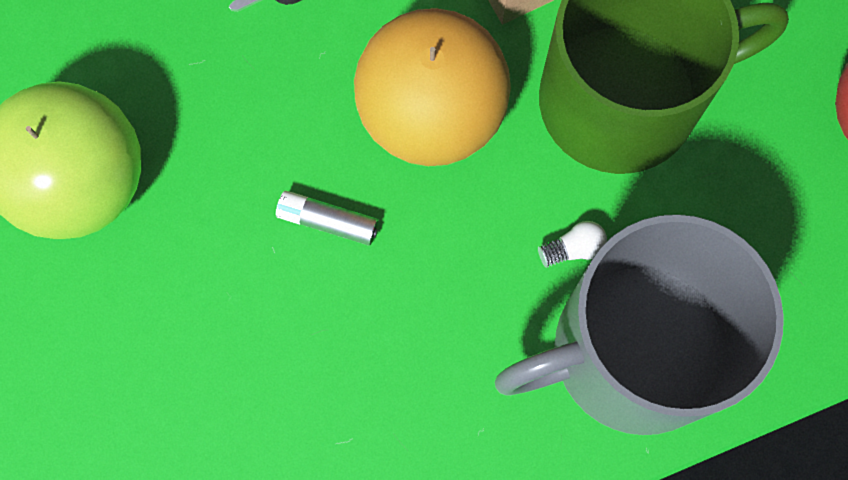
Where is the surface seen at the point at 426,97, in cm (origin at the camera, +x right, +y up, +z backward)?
(0.1, 6.6, -51.7)

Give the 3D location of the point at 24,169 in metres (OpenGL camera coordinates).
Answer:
(-0.181, 0.032, -0.508)

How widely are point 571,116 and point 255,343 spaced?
0.191 m

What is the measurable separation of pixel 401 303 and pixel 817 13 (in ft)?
0.895

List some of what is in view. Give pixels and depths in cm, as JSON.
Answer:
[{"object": "bulb", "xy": [574, 244], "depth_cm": 55.1}, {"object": "mug", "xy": [642, 74], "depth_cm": 58.7}]

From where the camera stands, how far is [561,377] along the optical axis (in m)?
0.526

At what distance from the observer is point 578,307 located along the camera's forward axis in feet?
1.535

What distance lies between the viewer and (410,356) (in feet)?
1.819

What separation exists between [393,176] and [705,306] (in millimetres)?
170

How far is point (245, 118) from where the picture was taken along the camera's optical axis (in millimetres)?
586

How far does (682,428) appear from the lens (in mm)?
545

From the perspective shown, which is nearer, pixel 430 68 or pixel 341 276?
pixel 430 68

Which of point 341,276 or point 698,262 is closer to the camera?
point 698,262

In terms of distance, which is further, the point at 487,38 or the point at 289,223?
the point at 289,223

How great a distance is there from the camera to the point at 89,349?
0.556 meters

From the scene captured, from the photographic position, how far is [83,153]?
0.513 metres

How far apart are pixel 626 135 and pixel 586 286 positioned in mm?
91

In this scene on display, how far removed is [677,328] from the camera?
0.553 metres
